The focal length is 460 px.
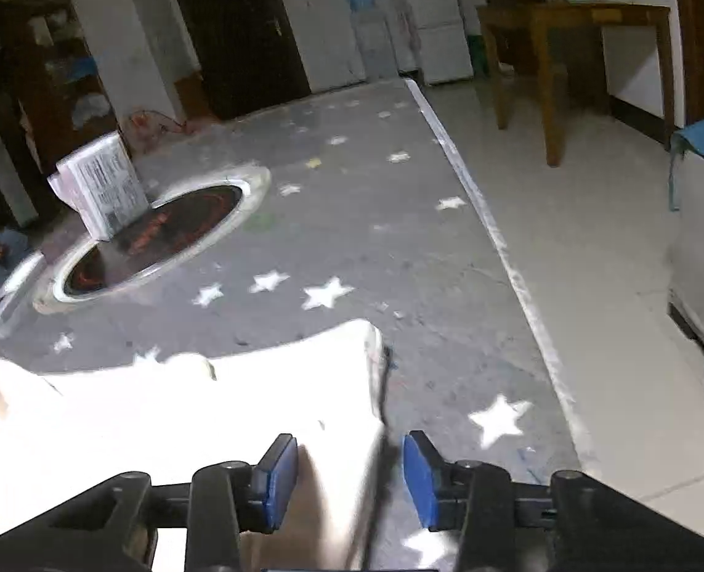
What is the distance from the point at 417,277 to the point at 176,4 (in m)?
5.05

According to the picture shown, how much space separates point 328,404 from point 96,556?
0.405ft

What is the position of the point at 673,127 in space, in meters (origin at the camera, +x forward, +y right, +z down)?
(1.816, 1.623, -0.855)

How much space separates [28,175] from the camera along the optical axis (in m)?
3.45

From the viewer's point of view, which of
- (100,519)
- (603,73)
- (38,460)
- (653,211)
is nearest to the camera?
(100,519)

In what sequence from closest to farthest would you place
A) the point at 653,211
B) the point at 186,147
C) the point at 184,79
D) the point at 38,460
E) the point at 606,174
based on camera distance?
the point at 38,460, the point at 186,147, the point at 653,211, the point at 606,174, the point at 184,79

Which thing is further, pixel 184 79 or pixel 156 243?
pixel 184 79

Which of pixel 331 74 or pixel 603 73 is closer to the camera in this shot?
pixel 603 73

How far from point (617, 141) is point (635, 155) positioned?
0.23 metres

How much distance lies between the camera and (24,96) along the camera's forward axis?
2.89 meters

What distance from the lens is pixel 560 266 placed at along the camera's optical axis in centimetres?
134.9

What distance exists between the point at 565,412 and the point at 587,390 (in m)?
0.92

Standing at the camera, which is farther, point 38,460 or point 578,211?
point 578,211

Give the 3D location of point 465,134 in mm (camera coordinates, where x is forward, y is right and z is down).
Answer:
(2632, 683, -930)

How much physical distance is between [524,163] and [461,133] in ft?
2.31

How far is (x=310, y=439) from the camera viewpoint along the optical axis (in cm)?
15.4

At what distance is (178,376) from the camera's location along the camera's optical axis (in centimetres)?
20.1

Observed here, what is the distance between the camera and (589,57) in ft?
7.61

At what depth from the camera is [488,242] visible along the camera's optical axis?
0.28 m

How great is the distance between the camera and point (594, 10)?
5.091 ft

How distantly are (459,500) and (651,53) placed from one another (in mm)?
2606

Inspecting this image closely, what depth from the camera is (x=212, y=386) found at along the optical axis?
0.622ft

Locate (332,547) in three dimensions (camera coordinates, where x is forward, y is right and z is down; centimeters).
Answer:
(11.9, -0.6, 7.6)
